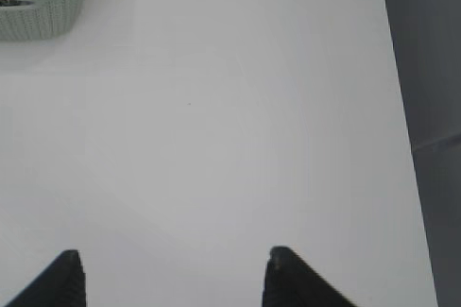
how far is the woven basket @ [6, 14] away from the gripper tips
Answer: 30.6 centimetres.
